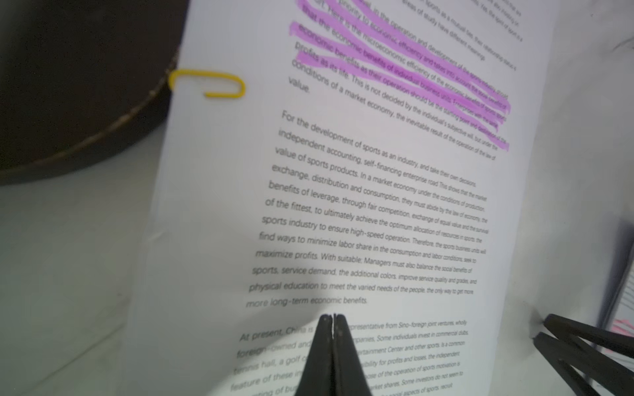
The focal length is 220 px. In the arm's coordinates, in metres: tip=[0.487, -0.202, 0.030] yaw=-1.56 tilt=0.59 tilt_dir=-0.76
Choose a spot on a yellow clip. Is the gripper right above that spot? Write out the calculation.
Yellow clip: pixel (212, 94)
Going straight down, the gripper lands at: (323, 317)
Gap right in the picture ≈ -0.041 m
Gap up in the picture ≈ 0.084 m
Picture right, in the arm's axes = (cos(yaw), sin(yaw)) = (cos(-1.56), sin(-1.56)) = (0.011, -1.000)
Picture up, in the arm's axes = (-sin(yaw), cos(yaw)) = (1.000, 0.011)
Move = gap right × picture right + gap up × picture up = -0.041 × (0.011, -1.000) + 0.084 × (1.000, 0.011) = (0.084, 0.042) m
New position = tip + move = (0.487, -0.202) + (0.084, 0.042) = (0.571, -0.160) m
Distance to move = √(0.084² + 0.042²) = 0.094 m
Lined up (within 0.02 m)? 0.094 ≥ 0.02, so no
